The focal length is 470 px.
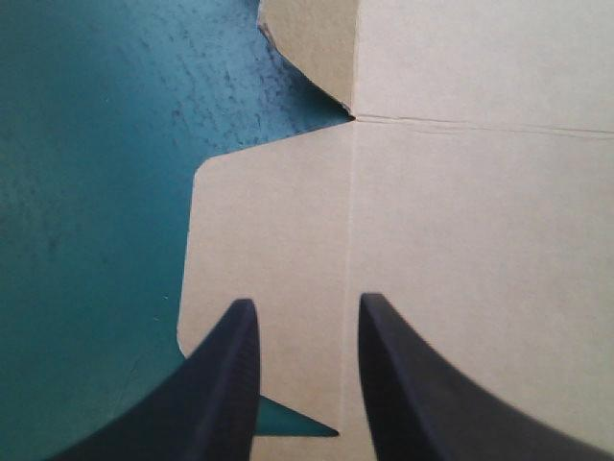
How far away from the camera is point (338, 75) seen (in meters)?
0.285

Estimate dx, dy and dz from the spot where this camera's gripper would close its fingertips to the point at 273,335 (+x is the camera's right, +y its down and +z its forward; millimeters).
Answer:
(-19, 44, 160)

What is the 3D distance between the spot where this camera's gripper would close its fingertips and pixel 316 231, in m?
0.169

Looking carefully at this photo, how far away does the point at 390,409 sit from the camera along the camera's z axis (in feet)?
0.281

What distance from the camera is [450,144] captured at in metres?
0.292

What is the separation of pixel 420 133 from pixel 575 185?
0.095 m

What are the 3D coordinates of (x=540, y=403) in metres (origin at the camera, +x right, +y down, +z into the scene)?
(0.132, 0.110, 0.268)

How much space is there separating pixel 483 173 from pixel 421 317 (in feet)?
0.310

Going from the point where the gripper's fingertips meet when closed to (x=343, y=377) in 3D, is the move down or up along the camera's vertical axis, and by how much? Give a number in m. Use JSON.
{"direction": "down", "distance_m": 0.067}

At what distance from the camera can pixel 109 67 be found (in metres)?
0.311

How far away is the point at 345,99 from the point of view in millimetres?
296

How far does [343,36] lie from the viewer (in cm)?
29.4

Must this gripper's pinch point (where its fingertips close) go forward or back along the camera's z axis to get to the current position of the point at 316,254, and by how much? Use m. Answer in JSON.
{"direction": "forward", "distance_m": 0.166}

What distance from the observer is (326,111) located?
0.984 ft

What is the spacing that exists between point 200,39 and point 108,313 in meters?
0.182

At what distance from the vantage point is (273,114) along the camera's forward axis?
11.86 inches

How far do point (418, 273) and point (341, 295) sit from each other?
48mm

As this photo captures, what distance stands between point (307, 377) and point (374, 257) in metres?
0.080

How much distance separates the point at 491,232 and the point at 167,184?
0.654ft

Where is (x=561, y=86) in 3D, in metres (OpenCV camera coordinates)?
(0.159, -0.074, 0.294)

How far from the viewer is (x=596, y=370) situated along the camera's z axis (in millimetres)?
269

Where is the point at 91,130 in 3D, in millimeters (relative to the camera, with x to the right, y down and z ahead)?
(-135, -49, 305)
